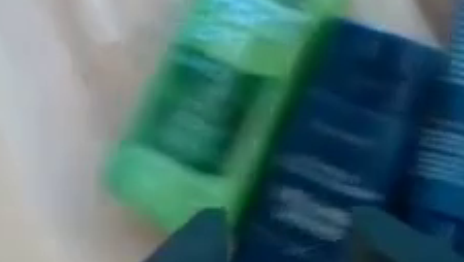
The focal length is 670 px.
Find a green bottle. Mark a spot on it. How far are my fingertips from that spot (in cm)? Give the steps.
Where the fingertips would meet: pixel (299, 227), depth ≈ 10.9 cm
Green bottle: pixel (186, 159), depth ≈ 16.9 cm
Ahead = object depth − fingertip depth = 16.9 − 10.9 = 6.0 cm
Right of the fingertips ≈ -2.3 cm
Down from the fingertips ≈ -0.7 cm
Distance = √(ahead² + right² + down²) = √(6.0² + (-2.3)² + (-0.7)²) = 6.5 cm
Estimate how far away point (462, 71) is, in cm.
15.9
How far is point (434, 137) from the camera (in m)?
0.155
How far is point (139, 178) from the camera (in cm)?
17.2
